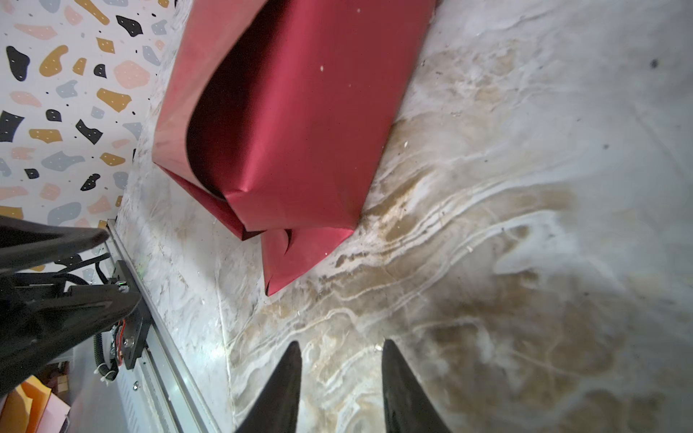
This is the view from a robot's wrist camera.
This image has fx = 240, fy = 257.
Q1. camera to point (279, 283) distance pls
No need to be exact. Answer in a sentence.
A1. Point (279, 283) has a depth from the camera of 18 centimeters.

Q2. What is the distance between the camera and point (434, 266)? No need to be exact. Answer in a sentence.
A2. The photo places point (434, 266) at a depth of 12 centimeters.

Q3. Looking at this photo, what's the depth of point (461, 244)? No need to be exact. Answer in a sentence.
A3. From the viewpoint of this photo, point (461, 244) is 11 centimeters away.

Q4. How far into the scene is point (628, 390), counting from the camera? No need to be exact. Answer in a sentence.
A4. The camera sees point (628, 390) at a depth of 8 centimeters.

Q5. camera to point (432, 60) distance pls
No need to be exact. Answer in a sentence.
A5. Looking through the camera, point (432, 60) is about 14 centimeters away.

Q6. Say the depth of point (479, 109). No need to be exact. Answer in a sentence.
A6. Point (479, 109) is at a depth of 12 centimeters.

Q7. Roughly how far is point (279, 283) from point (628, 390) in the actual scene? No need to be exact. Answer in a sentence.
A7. As the crow flies, point (279, 283) to point (628, 390) is 17 centimeters.

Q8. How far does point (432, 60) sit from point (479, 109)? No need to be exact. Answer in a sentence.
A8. The real-world distance between point (479, 109) and point (432, 60) is approximately 4 centimeters.

